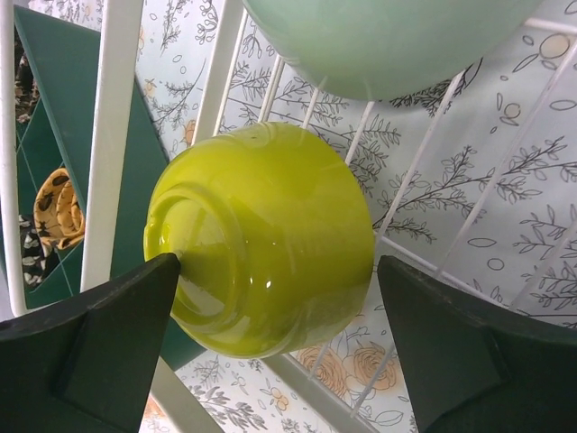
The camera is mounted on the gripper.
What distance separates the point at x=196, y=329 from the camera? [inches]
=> 5.5 inches.
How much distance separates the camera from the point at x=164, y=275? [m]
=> Roughly 0.131 metres from the viewpoint.
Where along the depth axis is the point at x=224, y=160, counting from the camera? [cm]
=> 13.0 centimetres.
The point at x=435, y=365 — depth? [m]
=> Estimated at 0.094 metres.
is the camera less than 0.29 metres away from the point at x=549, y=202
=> Yes.
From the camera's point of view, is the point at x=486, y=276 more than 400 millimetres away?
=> No.
